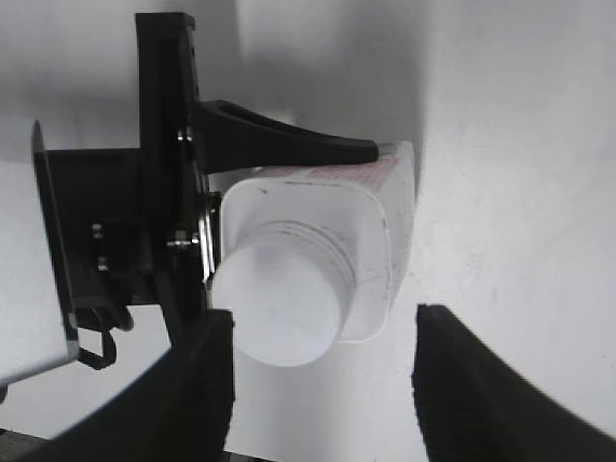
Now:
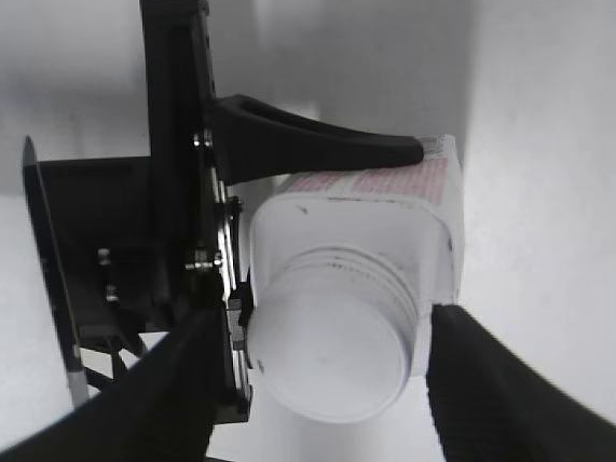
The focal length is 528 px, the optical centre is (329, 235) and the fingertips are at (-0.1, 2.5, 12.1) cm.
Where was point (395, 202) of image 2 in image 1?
[340, 186]
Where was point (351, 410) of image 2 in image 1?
[295, 355]
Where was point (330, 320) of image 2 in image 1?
[277, 275]
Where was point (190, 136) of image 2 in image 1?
[174, 132]
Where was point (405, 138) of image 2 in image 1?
[364, 141]
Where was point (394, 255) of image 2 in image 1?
[336, 229]
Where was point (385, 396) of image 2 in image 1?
[323, 341]
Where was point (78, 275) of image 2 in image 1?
[75, 249]
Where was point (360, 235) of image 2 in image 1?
[309, 212]
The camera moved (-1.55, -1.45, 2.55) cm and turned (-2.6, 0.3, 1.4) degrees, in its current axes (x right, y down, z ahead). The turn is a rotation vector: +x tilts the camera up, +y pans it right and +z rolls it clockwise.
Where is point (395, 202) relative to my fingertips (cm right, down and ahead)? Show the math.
In image 1: (340, 186)
Lens distortion: small
With the camera's turn undone = (340, 186) rotated by (2.6, -0.3, -1.4) degrees = (336, 162)
Shift in x = 336 - 395 = -59 px
Pixels from centre = 336 - 329 = 7 px
Depth = (focal length * move right - pixels from centre * move ahead) / shift = (528 * (-1.55) - 7 * 2.55) / (-59) = (-818.4 - 17.85) / (-59) = -836.25 / (-59) = 14.2 cm
Right of the camera = (x - centre x) * depth / focal length = (395 - 329) * 14.2 / 528 = 1.8 cm
Down from the camera = (y - centre y) * depth / focal length = (202 - 235) * 14.2 / 528 = -0.9 cm
Offset = (right, down, depth) - fingertips = (1.8, -0.9, 14.2) - (-0.1, 2.5, 12.1) = (1.9, -3.4, 2.1) cm
Between the fingers? no
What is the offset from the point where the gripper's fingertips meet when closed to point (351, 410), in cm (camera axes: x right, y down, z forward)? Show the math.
In image 1: (295, 355)
Lens distortion: small
With the camera's turn undone = (295, 355) rotated by (2.6, -0.3, -1.4) degrees = (295, 331)
Shift in y = 331 - 410 = -79 px
Pixels from centre = 331 - 235 = 96 px
Depth = (focal length * move down - pixels from centre * move ahead) / shift = (528 * (-1.45) - 96 * 2.55) / (-79) = (-765.6 - 244.8) / (-79) = -1010.4 / (-79) = 12.8 cm
Right of the camera = (x - centre x) * depth / focal length = (351 - 329) * 12.8 / 528 = 0.5 cm
Down from the camera = (y - centre y) * depth / focal length = (410 - 235) * 12.8 / 528 = 4.2 cm
Offset = (right, down, depth) - fingertips = (0.5, 4.2, 12.8) - (-0.1, 2.5, 12.1) = (0.6, 1.7, 0.7) cm
Between the fingers? no
